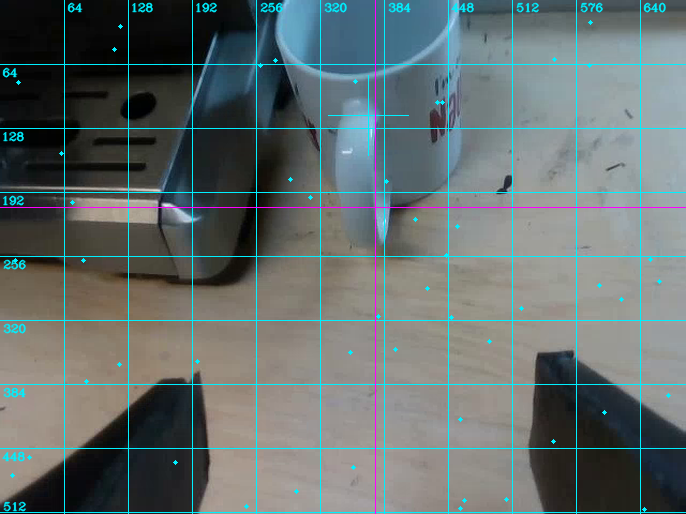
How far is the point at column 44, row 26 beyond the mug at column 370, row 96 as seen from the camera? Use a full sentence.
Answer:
The depth offset of the point at column 44, row 26 relative to the mug at column 370, row 96 is 106 mm.
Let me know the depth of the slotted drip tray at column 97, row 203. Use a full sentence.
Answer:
From the lens, the slotted drip tray at column 97, row 203 is about 311 mm away.
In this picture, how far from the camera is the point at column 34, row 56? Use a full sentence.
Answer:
From the lens, the point at column 34, row 56 is about 377 mm away.
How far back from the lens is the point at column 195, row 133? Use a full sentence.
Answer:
Measured from the camera, the point at column 195, row 133 is 327 mm away.
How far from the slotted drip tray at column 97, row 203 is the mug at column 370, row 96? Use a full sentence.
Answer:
The 3D distance between the mug at column 370, row 96 and the slotted drip tray at column 97, row 203 comes to 138 mm.
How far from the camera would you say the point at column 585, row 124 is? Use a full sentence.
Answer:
From the lens, the point at column 585, row 124 is about 356 mm away.
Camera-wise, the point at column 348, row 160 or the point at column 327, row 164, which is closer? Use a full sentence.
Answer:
Of the two, the point at column 348, row 160 and the point at column 327, row 164, the one nearest the camera is the point at column 348, row 160.
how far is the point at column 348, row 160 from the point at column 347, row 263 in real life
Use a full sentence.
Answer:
The point at column 348, row 160 lies at a distance from the point at column 347, row 263 of about 78 mm.
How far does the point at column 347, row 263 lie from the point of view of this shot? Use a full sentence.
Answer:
From where the picture was taken, the point at column 347, row 263 is about 337 mm away.
